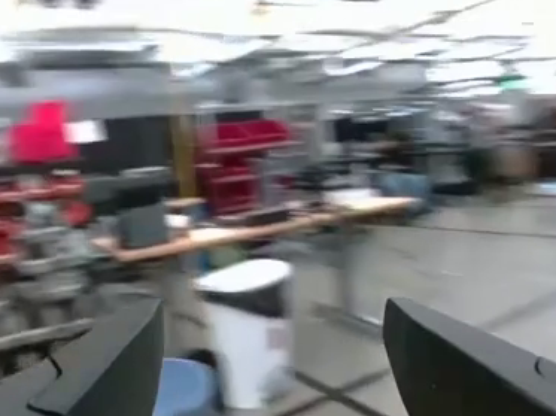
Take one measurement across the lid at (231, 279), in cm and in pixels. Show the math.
Physical span ≈ 46.7 cm
Edges: (196, 289), (289, 265)
Span in the image = √((289 - 196)² + (289 - 265)²) = 96 px
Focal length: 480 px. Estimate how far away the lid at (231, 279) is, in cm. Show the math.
Depth = focal length · physical span / span in the image = 480 · 46.7 / 96 = 233.5 cm
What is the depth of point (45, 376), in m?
0.068
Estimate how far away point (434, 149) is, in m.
5.519
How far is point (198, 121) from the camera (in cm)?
503.8
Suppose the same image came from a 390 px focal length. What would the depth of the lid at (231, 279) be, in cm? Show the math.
Depth = focal length · physical span / span in the image = 390 · 46.7 / 96 = 189.7 cm
